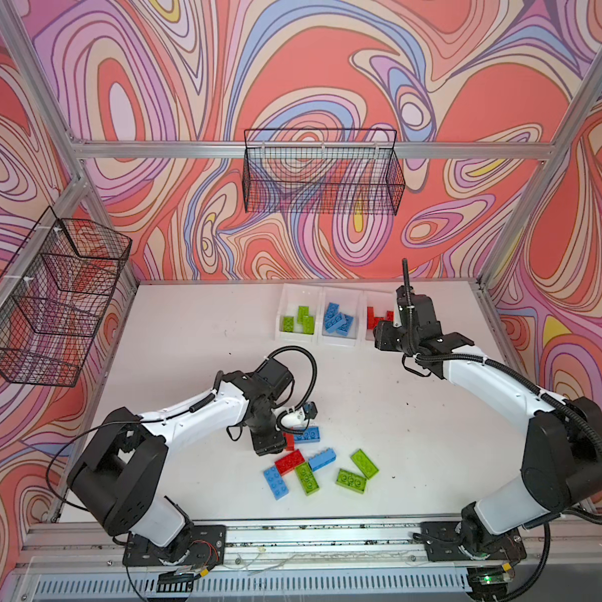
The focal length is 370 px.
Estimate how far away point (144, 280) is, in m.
1.269
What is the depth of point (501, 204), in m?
1.080
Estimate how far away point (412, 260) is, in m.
1.230
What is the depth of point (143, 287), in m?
1.242
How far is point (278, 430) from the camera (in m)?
0.766
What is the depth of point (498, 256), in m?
1.197
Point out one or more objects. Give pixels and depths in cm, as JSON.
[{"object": "green lego", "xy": [305, 318], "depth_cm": 111.8}, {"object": "green lego", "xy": [308, 322], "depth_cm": 111.2}]
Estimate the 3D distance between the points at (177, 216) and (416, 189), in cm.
70.3
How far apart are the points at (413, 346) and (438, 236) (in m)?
0.634
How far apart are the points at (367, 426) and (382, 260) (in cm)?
56.8
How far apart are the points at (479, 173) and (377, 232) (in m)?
0.317
